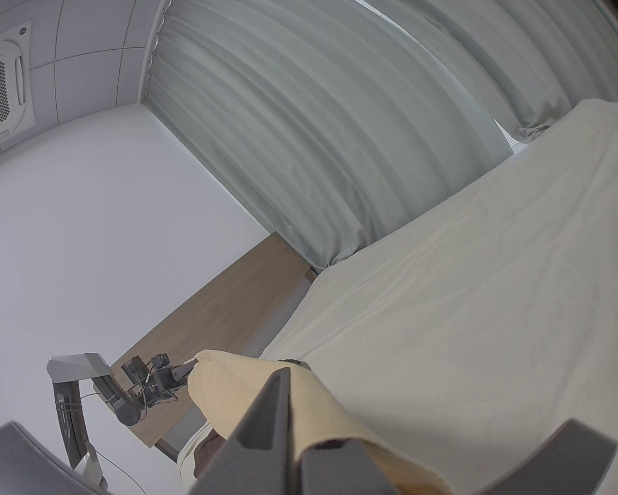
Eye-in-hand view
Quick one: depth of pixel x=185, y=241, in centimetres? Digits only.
116.4
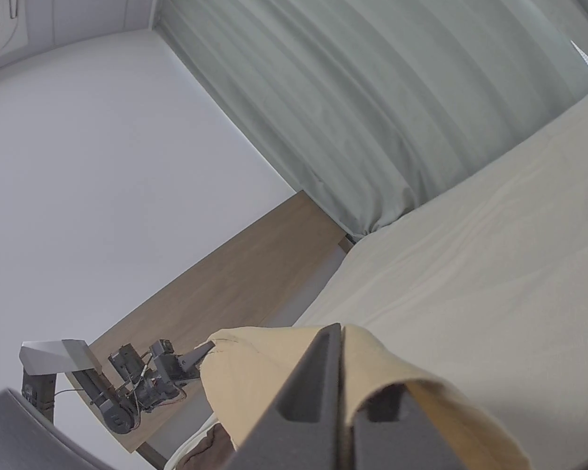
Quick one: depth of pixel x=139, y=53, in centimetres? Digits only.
146.7
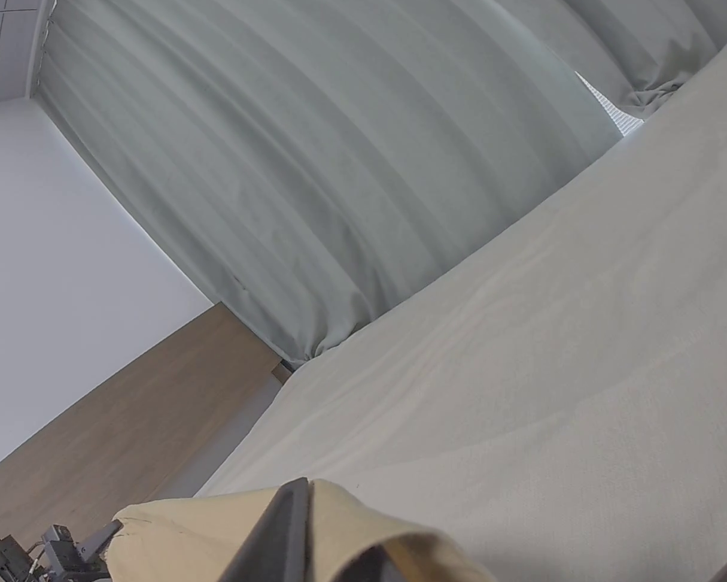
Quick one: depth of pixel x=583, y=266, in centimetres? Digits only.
38.5
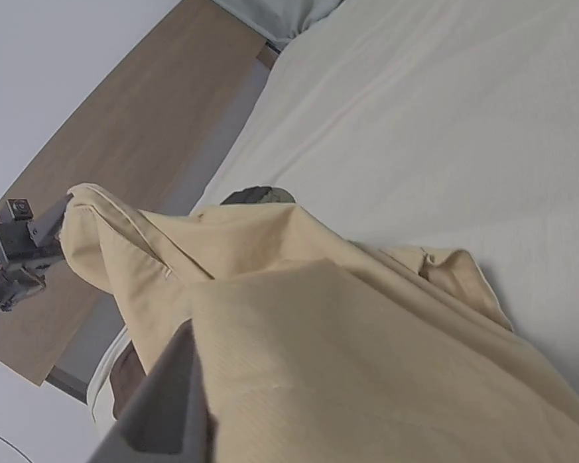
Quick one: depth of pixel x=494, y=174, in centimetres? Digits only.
31.8
